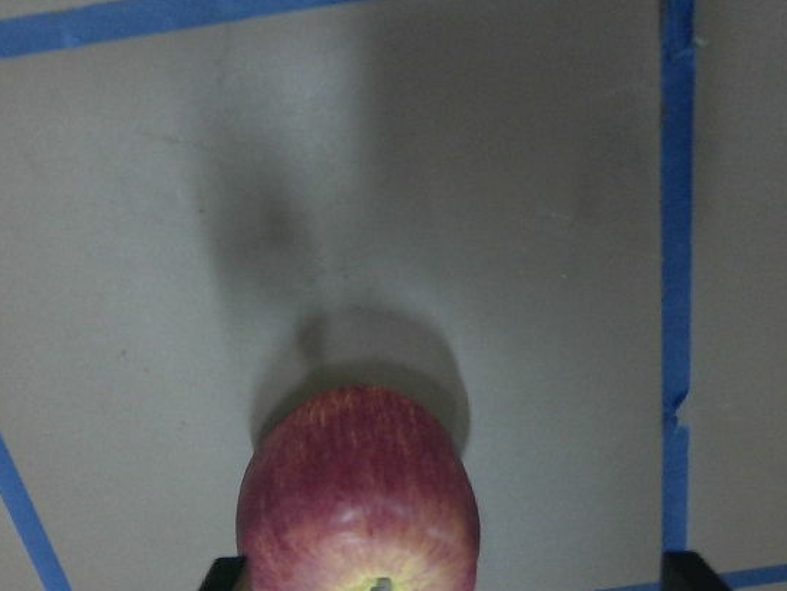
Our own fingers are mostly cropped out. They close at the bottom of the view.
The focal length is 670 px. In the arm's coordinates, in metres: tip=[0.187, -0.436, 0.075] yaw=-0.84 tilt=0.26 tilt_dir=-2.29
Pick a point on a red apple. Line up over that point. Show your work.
Red apple: at (358, 526)
Where the gripper would land: (440, 496)
Offset right in the picture ~ -0.023 m
Offset up in the picture ~ -0.003 m
Picture right, in the arm's axes = (cos(yaw), sin(yaw)) = (cos(-0.84), sin(-0.84)) = (0.667, -0.745)
Picture up, in the arm's axes = (-sin(yaw), cos(yaw)) = (0.745, 0.667)
Move = offset right * picture right + offset up * picture up = -0.023 * (0.667, -0.745) + (-0.003) * (0.745, 0.667) = (-0.018, 0.015) m
Target = tip + move = (0.187, -0.436) + (-0.018, 0.015) = (0.169, -0.421) m
Length of the move = sqrt((-0.018)**2 + 0.015**2) = 0.023 m
Already lined up (within 0.02 m)? 0.023 >= 0.02, so no
